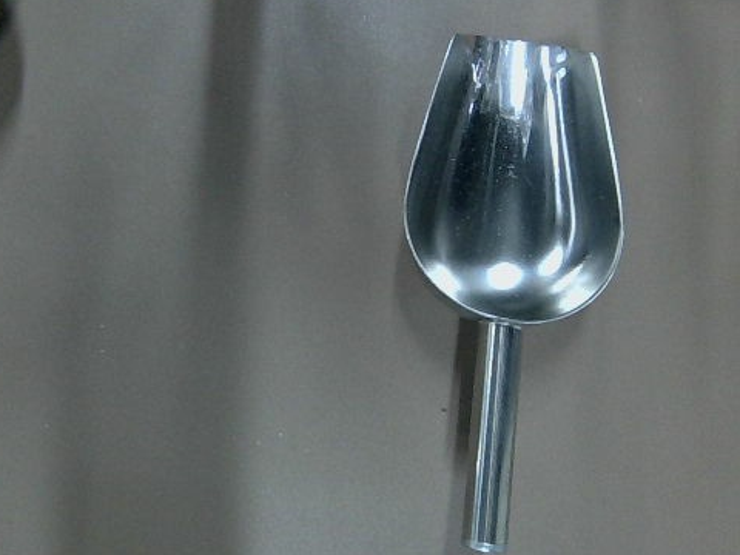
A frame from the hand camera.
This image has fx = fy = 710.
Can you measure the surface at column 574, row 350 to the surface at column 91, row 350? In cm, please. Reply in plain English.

The direct distance between the surface at column 574, row 350 and the surface at column 91, row 350 works out to 23.5 cm.

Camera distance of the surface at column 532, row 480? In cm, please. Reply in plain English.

The range from the camera to the surface at column 532, row 480 is 35.1 cm.

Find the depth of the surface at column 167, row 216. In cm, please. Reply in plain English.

The z-distance from the camera to the surface at column 167, row 216 is 34.3 cm.

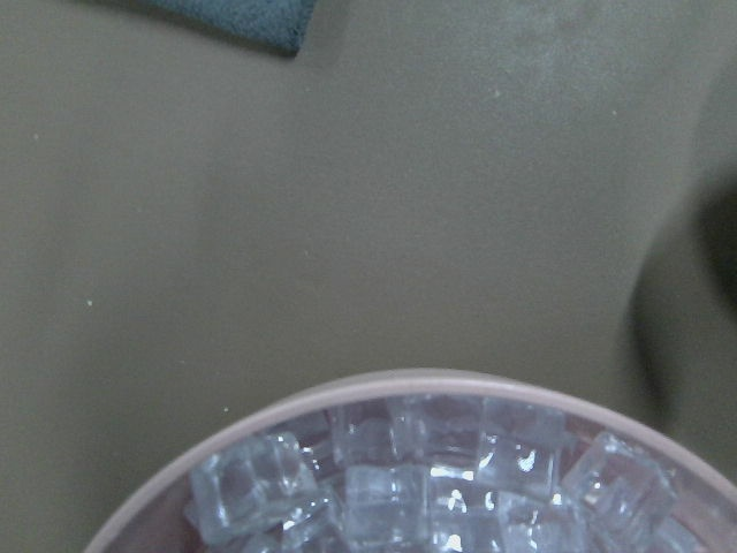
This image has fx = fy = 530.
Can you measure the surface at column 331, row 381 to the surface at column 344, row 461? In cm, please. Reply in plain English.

The direct distance between the surface at column 331, row 381 and the surface at column 344, row 461 works out to 6.7 cm.

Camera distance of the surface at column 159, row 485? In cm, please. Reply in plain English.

The range from the camera to the surface at column 159, row 485 is 14.4 cm.

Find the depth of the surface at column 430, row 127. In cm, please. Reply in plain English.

The z-distance from the camera to the surface at column 430, row 127 is 21.0 cm.

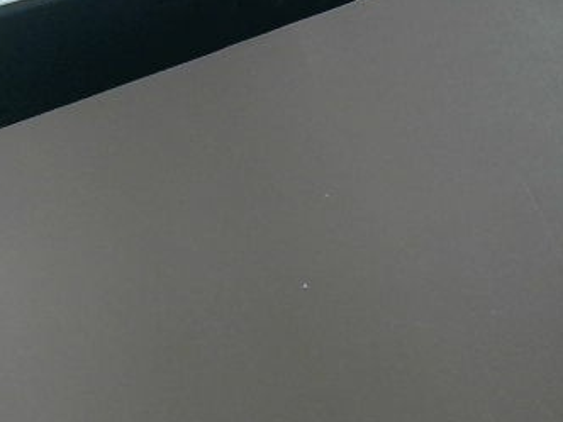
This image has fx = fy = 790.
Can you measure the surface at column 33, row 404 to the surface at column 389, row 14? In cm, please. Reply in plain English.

The direct distance between the surface at column 33, row 404 and the surface at column 389, row 14 works out to 33.1 cm.

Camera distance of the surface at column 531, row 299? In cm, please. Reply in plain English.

The range from the camera to the surface at column 531, row 299 is 43.5 cm.

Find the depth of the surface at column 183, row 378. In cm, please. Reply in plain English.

The z-distance from the camera to the surface at column 183, row 378 is 43.5 cm.

